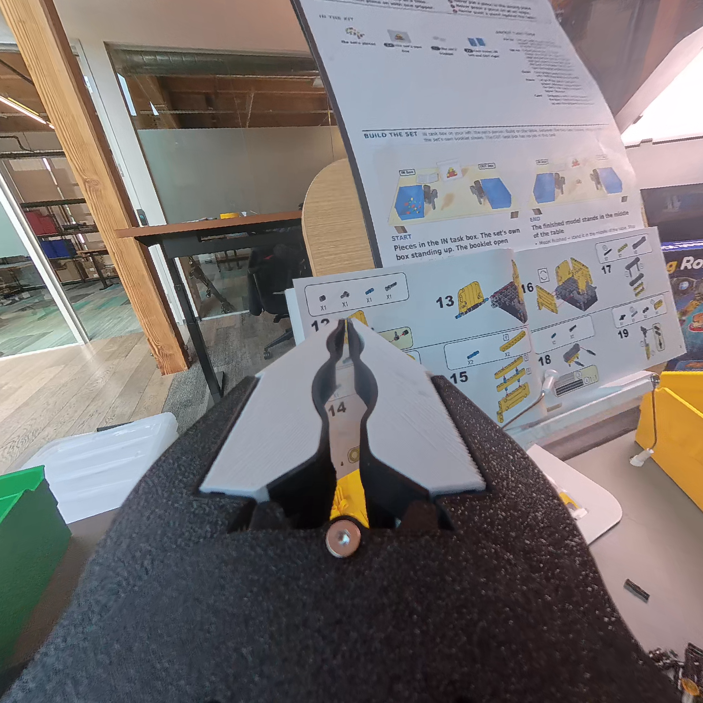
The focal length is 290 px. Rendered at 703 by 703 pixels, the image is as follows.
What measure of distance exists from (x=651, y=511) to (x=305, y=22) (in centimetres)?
56.3

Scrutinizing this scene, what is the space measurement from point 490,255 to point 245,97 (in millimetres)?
3820

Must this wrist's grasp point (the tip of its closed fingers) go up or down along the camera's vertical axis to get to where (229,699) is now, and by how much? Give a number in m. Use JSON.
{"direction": "down", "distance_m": 0.058}

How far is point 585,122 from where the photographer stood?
27.7 cm

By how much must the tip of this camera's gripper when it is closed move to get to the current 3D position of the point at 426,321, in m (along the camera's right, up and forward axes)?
(0.051, 0.006, 0.048)

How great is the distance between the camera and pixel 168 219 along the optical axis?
300.9cm

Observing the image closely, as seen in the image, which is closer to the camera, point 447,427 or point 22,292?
point 447,427

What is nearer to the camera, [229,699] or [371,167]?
[229,699]

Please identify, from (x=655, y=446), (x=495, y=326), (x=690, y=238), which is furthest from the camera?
(x=690, y=238)

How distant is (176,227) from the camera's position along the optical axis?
47.61 inches

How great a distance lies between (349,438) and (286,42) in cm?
387.7

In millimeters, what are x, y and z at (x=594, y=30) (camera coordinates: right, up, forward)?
(1712, 2261, 2075)

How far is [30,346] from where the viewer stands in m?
3.138

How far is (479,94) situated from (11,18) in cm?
250.2

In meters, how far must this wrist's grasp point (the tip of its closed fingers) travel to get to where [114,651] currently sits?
0.129

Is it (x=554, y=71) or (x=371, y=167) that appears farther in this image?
(x=554, y=71)

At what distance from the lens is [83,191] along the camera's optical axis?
1728 millimetres

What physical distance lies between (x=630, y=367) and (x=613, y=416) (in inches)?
10.20

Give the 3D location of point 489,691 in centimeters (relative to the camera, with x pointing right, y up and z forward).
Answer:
(1.7, -4.3, 3.7)

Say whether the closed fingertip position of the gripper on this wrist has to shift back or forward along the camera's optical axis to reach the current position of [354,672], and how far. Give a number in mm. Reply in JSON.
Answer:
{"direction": "back", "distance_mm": 114}

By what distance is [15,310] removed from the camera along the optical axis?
3871 mm

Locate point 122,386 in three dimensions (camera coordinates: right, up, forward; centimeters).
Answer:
(-167.3, -25.2, 215.2)

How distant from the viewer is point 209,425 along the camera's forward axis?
0.258ft

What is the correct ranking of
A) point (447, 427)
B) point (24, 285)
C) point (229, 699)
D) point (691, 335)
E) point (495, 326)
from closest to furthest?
point (229, 699), point (447, 427), point (495, 326), point (691, 335), point (24, 285)

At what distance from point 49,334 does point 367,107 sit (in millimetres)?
4686

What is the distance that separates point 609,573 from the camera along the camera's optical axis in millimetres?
273

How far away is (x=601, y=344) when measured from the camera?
10.07 inches
